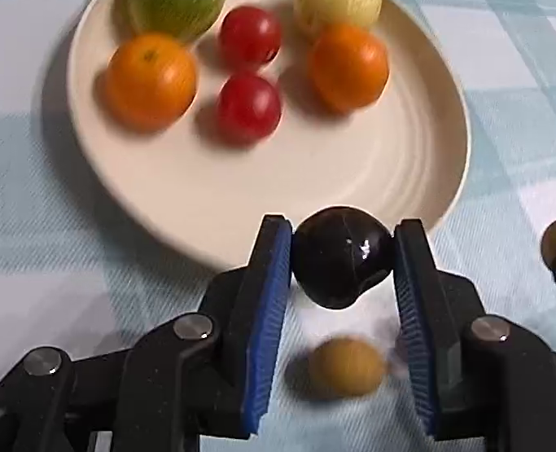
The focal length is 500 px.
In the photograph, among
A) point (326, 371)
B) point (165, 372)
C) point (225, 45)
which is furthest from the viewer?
point (225, 45)

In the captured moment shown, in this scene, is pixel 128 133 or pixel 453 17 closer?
pixel 128 133

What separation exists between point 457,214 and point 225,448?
0.18m

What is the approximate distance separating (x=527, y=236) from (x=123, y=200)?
23.8 centimetres

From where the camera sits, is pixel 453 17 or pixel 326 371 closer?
pixel 326 371

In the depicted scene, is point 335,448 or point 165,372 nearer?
point 165,372

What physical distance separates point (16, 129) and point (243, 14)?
5.23 inches

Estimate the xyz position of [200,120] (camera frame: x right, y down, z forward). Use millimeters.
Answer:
(-40, -53, 251)

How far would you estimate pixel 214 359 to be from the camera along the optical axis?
3.26 inches

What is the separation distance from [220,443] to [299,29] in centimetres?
23.6

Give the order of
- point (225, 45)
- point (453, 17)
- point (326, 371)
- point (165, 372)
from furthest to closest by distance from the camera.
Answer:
point (453, 17) > point (225, 45) > point (326, 371) > point (165, 372)

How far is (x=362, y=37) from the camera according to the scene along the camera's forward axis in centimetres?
24.6

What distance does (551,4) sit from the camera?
0.42 m

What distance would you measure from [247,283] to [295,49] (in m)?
0.22

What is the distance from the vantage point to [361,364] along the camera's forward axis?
202 mm

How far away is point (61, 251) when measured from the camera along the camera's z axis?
209mm

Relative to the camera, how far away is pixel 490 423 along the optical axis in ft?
0.22

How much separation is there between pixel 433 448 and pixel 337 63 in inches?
7.97

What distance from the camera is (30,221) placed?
0.21 metres

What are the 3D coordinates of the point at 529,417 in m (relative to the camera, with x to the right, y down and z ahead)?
(0.032, 0.028, 0.059)

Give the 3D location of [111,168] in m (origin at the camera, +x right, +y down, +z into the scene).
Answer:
(-0.076, -0.023, 0.220)

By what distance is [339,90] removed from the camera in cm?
25.5

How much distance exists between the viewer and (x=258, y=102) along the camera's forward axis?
0.23 meters
